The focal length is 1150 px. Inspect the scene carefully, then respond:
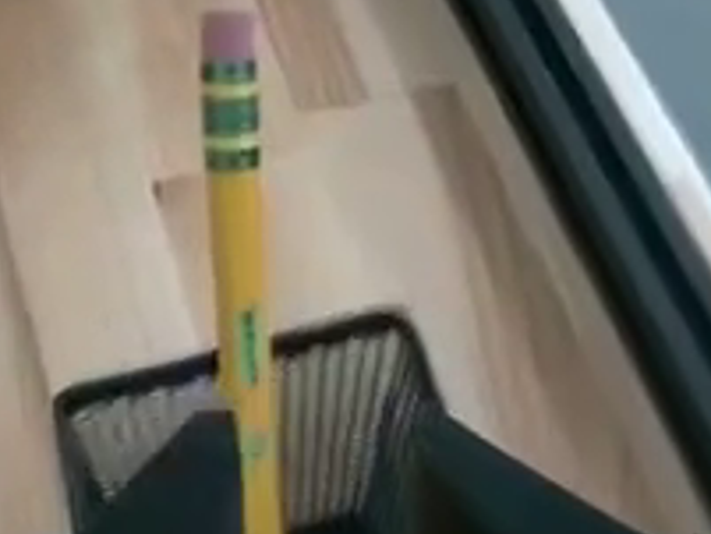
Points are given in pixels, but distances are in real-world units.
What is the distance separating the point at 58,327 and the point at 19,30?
0.095 m

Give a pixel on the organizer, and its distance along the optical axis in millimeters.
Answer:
[313, 419], 185 millimeters

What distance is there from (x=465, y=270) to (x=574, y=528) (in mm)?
206

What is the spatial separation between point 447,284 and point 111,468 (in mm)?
136

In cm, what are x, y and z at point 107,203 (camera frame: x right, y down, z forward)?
(-6.4, -1.6, 29.0)

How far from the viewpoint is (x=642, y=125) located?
292mm

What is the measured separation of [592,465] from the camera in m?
0.265

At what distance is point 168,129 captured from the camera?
303 millimetres

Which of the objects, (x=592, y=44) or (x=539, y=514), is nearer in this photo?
(x=539, y=514)

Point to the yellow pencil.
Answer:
(238, 305)

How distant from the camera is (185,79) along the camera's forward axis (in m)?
0.311

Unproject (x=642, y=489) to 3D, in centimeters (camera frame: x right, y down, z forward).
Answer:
(6.3, 4.9, 26.3)

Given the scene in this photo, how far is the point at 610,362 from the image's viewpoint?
10.93 inches

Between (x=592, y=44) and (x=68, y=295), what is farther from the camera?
(x=592, y=44)

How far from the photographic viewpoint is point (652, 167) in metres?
0.282

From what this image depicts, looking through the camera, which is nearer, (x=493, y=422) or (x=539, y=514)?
(x=539, y=514)

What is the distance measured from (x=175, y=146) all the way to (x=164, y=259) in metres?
0.034

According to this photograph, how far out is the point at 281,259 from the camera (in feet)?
0.937

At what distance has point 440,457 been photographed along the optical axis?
9.6 cm
